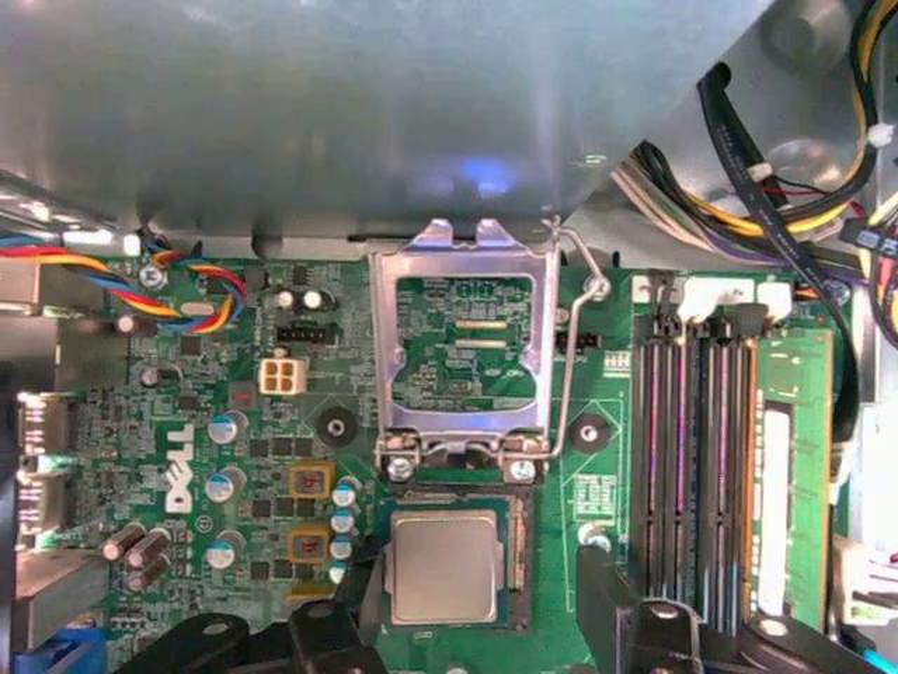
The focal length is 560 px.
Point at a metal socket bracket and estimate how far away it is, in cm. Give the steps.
Position in the image: (497, 256)
Opposite edges: (376, 343), (553, 336)
Size in pixels = sqrt((553 - 376)**2 + (343 - 336)**2) = 177 px
Real size ~ 4.7 cm
Depth = focal length * real size / size in pixels = 560 * 4.7 / 177 = 14.9 cm
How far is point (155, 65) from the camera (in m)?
0.07
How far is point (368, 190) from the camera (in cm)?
12.4
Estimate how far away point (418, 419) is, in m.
0.16
